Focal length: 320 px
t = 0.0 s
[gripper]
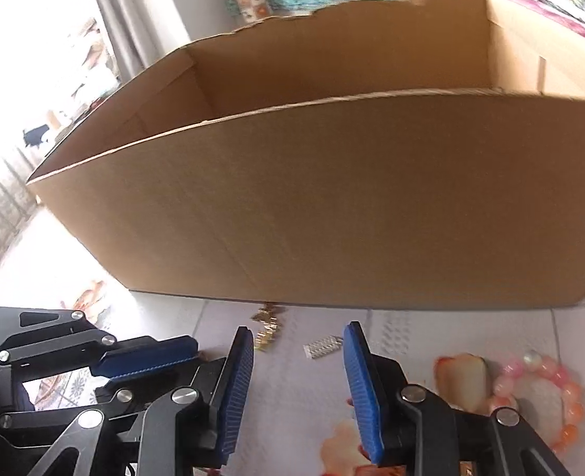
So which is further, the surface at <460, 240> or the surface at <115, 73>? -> The surface at <115, 73> sits farther back.
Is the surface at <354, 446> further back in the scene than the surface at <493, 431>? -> yes
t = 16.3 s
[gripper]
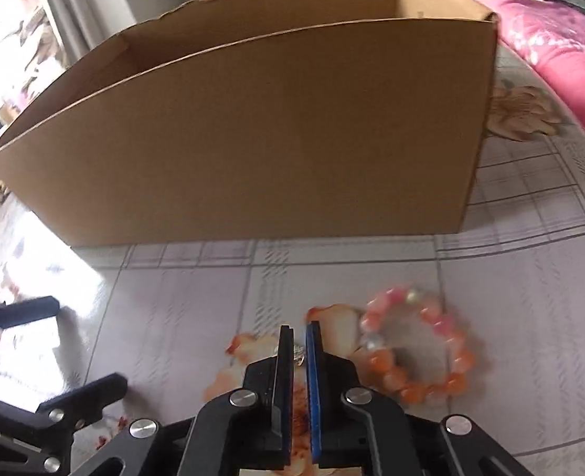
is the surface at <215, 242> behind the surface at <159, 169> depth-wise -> yes
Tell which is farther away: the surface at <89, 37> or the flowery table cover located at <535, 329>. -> That would be the surface at <89, 37>.
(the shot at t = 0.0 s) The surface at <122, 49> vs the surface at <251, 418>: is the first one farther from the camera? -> yes
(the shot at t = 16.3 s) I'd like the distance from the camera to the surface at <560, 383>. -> Maybe 9.5 cm.
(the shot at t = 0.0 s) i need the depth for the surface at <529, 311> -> It's about 13.7 cm away.
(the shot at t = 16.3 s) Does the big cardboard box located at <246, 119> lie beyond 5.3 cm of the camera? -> yes
